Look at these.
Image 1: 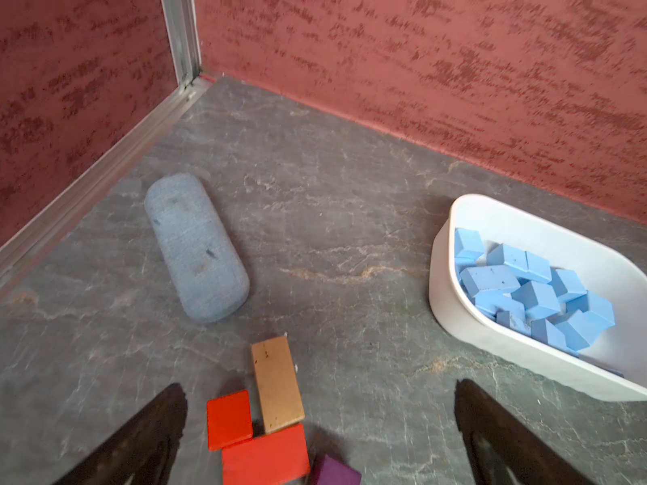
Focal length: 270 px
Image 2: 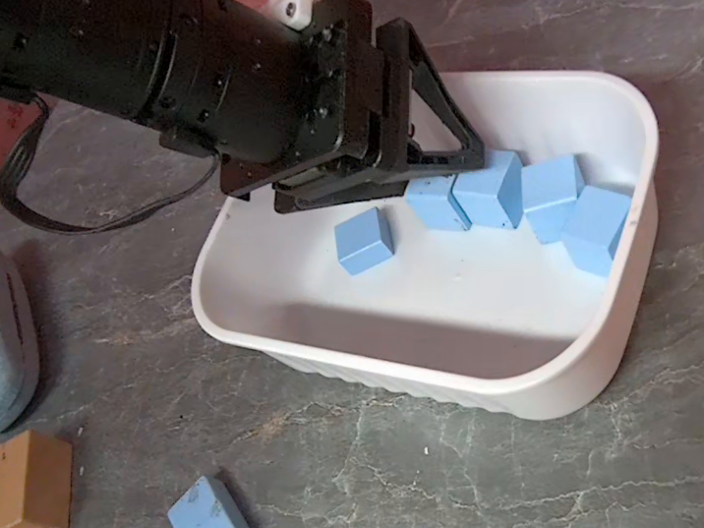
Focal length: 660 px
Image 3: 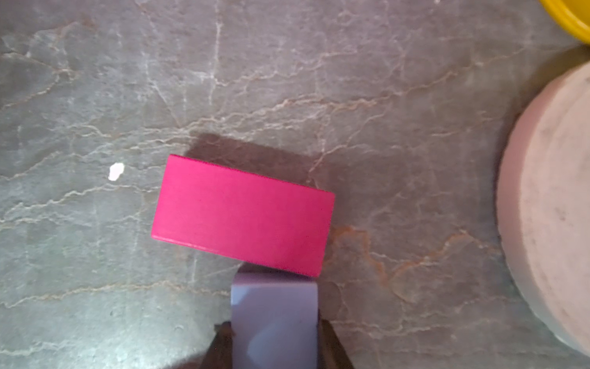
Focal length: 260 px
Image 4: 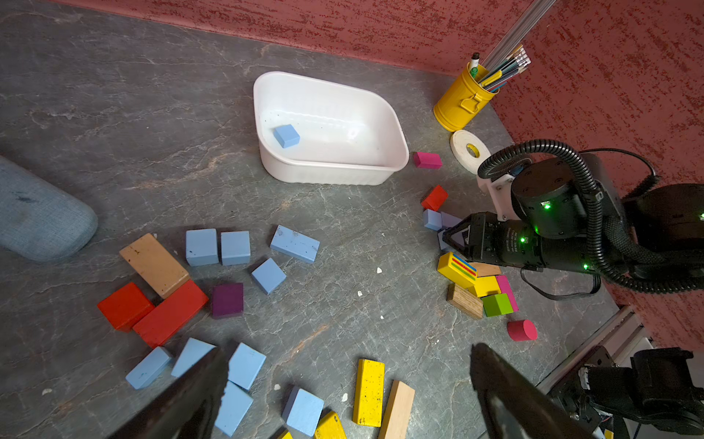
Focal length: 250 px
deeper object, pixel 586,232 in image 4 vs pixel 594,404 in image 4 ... pixel 594,404 in image 4
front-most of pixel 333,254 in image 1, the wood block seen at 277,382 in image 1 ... wood block seen at 277,382 in image 1
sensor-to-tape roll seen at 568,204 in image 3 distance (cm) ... 11.1
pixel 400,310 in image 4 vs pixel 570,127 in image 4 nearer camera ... pixel 400,310 in image 4
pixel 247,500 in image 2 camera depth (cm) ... 39.3
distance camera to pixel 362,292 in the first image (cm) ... 30.1
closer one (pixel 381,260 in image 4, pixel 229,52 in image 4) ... pixel 381,260 in image 4
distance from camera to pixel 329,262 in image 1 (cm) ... 31.2
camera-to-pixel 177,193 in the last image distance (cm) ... 31.3
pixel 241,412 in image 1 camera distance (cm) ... 19.4
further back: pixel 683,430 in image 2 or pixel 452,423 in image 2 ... pixel 452,423 in image 2
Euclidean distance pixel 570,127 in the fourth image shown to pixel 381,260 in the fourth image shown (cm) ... 66.7
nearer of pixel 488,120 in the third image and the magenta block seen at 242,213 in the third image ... magenta block seen at 242,213 in the third image
